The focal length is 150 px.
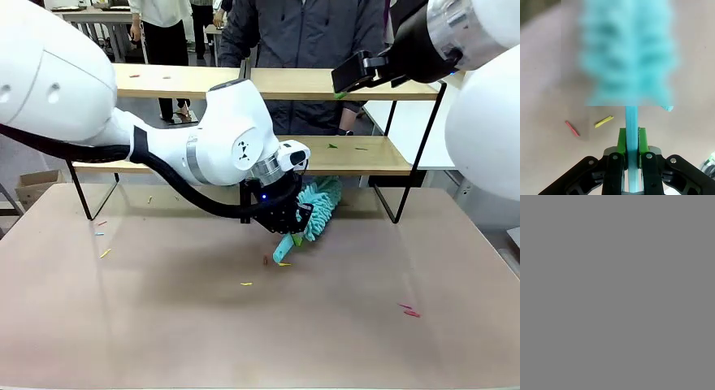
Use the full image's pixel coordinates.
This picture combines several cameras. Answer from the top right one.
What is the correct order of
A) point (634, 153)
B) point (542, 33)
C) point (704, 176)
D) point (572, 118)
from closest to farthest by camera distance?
point (704, 176)
point (634, 153)
point (542, 33)
point (572, 118)

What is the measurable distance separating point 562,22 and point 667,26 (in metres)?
0.148

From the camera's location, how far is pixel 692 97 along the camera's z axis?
24.7 centimetres

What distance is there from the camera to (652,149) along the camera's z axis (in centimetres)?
11.4

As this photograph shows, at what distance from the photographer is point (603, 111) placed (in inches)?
8.11

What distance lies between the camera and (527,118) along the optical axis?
0.176 meters

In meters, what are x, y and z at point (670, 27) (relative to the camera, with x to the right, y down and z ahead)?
(0.078, -0.107, 0.197)

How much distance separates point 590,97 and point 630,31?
0.408ft

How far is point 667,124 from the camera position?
0.810 ft

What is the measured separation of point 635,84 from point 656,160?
5.6 cm

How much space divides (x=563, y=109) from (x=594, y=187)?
0.388 feet

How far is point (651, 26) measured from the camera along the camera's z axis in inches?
3.48

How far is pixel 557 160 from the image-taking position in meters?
0.207

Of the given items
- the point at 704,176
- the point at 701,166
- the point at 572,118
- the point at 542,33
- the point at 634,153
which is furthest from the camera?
the point at 701,166

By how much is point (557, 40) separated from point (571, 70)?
0.042 meters

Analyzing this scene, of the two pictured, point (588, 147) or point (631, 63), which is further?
point (588, 147)

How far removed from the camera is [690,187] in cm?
7.5

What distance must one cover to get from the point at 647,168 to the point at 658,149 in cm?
2.8

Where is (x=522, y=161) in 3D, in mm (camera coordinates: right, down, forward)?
(-157, 102, 189)

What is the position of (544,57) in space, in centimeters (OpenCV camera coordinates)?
(-9.1, -5.0, 16.3)

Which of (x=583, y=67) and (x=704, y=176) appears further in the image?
(x=583, y=67)

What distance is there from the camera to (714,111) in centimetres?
28.2

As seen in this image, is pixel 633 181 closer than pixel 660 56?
No
